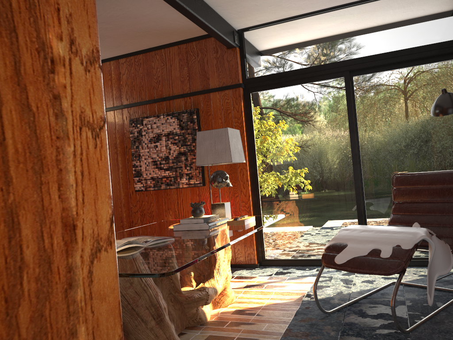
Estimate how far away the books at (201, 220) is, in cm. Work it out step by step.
Endpoints: (180, 222), (219, 217)
True size ≈ 28.9 cm
Size in pixels = √((219 − 180)² + (222 − 217)²) = 39 px
Focal length ≈ 390 px
Distance = focal length × true size ÷ size in pixels = 390 × 28.9 ÷ 39 = 289.0 cm
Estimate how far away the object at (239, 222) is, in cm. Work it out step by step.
Endpoints: (227, 223), (255, 219)
True size ≈ 20.7 cm
Size in pixels = √((255 − 227)² + (223 − 219)²) = 28 px
Distance = focal length × true size ÷ size in pixels = 390 × 20.7 ÷ 28 = 288.3 cm
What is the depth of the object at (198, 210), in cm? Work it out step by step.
Endpoints: (197, 202), (197, 217)
True size ≈ 11.1 cm
Size in pixels = 217 − 202 = 15 px
Distance = focal length × true size ÷ size in pixels = 390 × 11.1 ÷ 15 = 288.6 cm
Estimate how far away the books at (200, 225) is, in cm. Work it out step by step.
Endpoints: (173, 229), (226, 222)
True size ≈ 39.4 cm
Size in pixels = √((226 − 173)² + (229 − 222)²) = 53 px
Distance = focal length × true size ÷ size in pixels = 390 × 39.4 ÷ 53 = 289.9 cm
